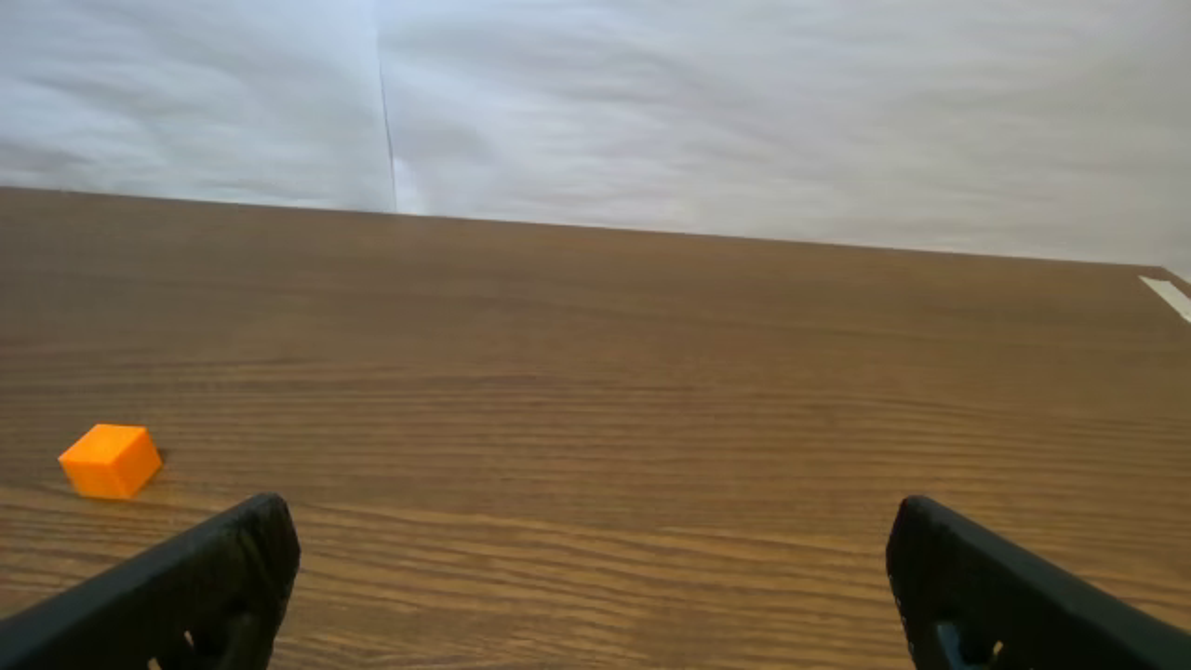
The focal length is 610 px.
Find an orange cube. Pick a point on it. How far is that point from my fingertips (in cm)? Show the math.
Where the fingertips would meet: at (594, 529), depth ≈ 9.9 cm
Orange cube: at (108, 462), depth ≈ 29.7 cm
Ahead = object depth − fingertip depth = 29.7 − 9.9 = 19.8 cm
Right of the fingertips ≈ -23.9 cm
Down from the fingertips ≈ 2.9 cm
Straight-line distance = √(ahead² + right² + down²) = √(19.8² + (-23.9)² + 2.9²) = 31.2 cm
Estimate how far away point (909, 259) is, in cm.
62.1
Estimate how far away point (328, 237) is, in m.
0.584
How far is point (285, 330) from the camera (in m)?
0.450
